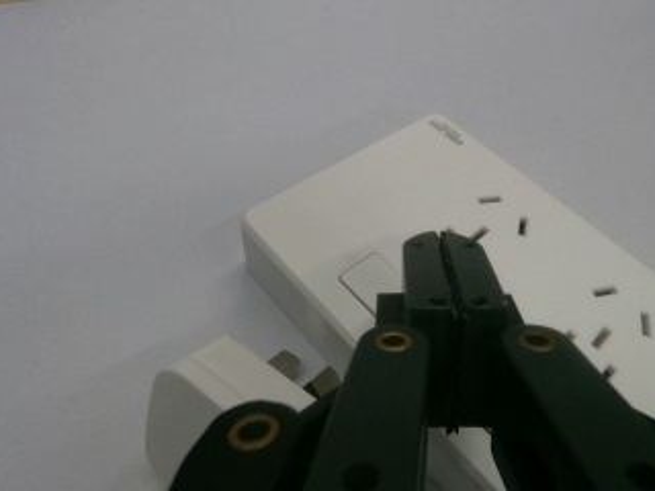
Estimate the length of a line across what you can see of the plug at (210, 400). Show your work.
True size ≈ 3.9 cm
Edge pixels: (145, 437), (293, 354)
Size in the image = √((293 − 145)² + (437 − 354)²) = 170 px
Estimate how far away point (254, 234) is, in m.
0.12
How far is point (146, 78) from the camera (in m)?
0.19
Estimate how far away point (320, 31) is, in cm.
23.3
